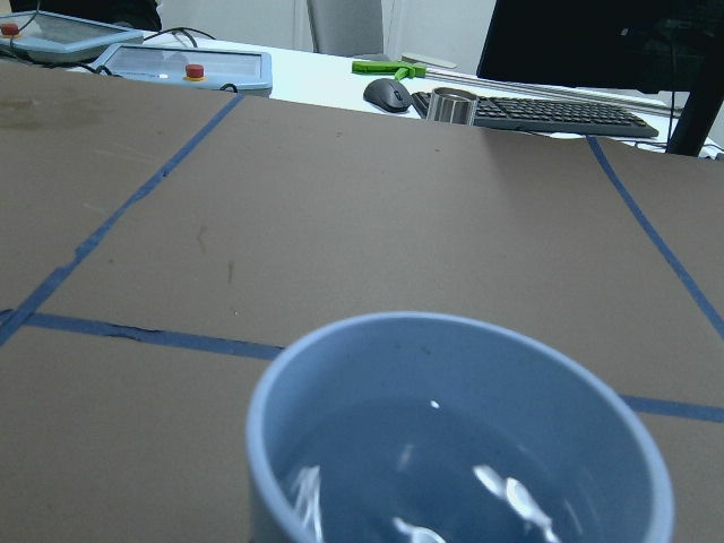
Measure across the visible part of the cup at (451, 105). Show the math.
True span ≈ 5.4 cm
Edge pixels: (430, 102), (475, 109)
Span in pixels = √((475 - 430)² + (109 - 102)²) = 46 px
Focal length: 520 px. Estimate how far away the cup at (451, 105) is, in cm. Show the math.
Depth = focal length · true span / span in pixels = 520 · 5.4 / 46 = 61.0 cm
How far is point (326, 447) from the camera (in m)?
0.19
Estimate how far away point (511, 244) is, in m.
0.39
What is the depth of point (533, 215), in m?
0.43
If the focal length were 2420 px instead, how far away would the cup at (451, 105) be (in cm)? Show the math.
Depth = focal length · true span / span in pixels = 2420 · 5.4 / 46 = 284.1 cm
